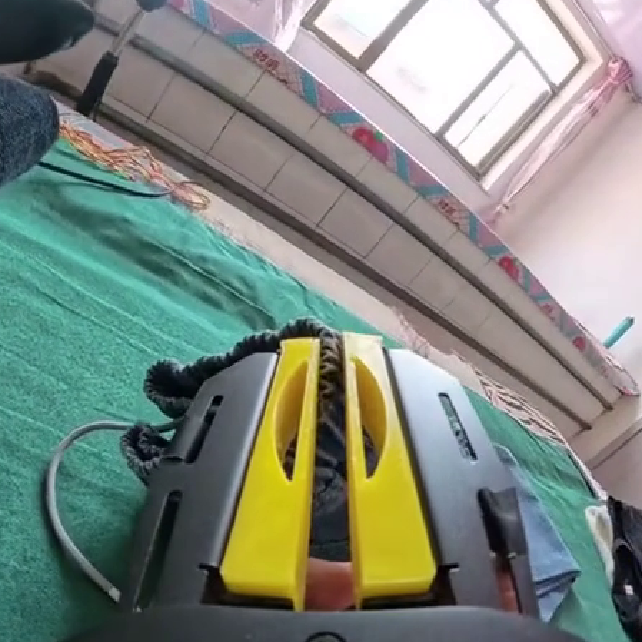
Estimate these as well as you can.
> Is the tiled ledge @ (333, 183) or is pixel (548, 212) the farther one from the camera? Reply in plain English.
It's pixel (548, 212).
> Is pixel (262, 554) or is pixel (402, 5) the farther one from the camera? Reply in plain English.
It's pixel (402, 5).
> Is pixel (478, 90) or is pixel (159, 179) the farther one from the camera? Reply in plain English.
It's pixel (478, 90).
